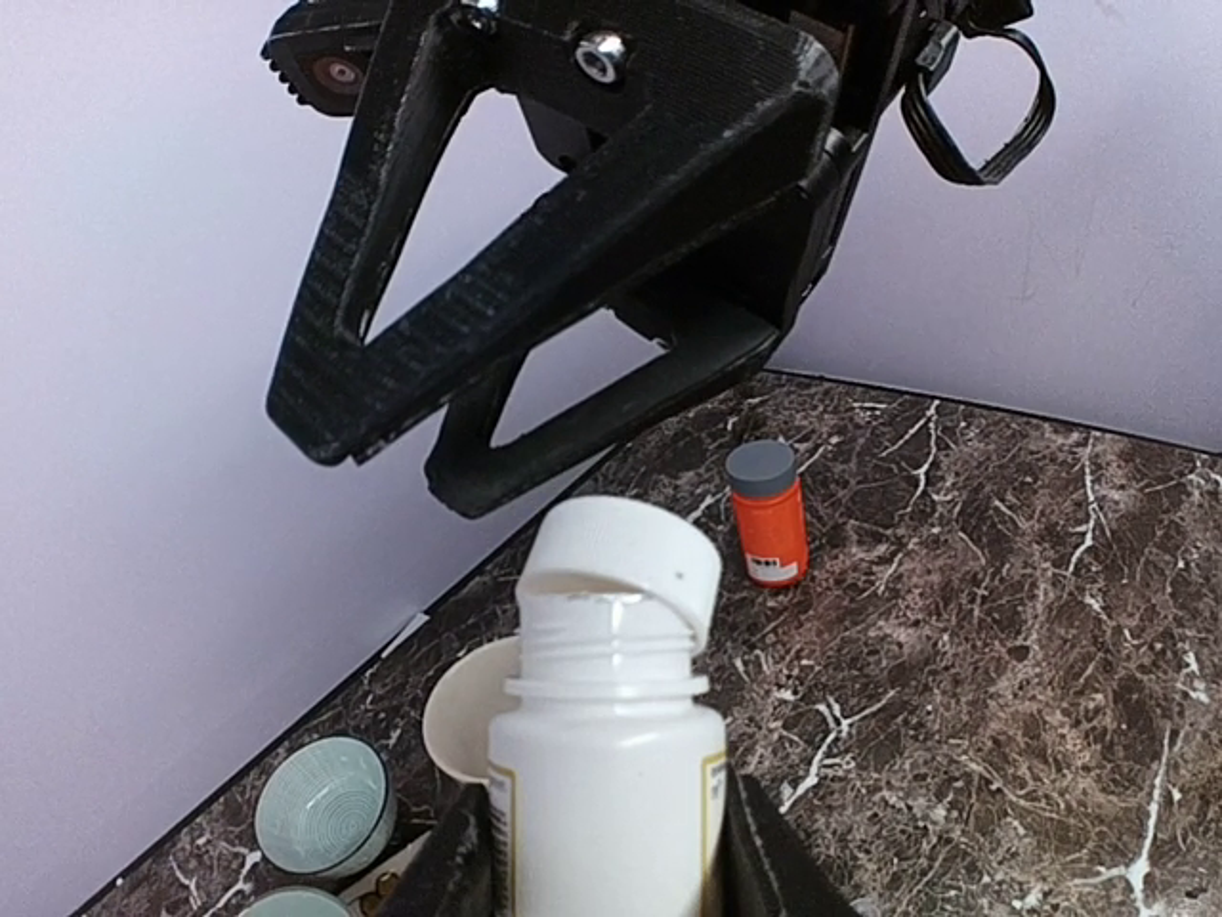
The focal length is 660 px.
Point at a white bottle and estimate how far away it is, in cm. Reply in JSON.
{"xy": [608, 763], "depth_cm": 7.2}
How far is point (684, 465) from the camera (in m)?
0.676
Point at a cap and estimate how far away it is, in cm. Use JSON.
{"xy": [760, 469], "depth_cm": 45.7}
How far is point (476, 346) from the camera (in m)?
0.075
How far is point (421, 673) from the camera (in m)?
0.534
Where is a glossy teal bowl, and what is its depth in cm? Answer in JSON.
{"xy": [325, 812], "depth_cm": 39.9}
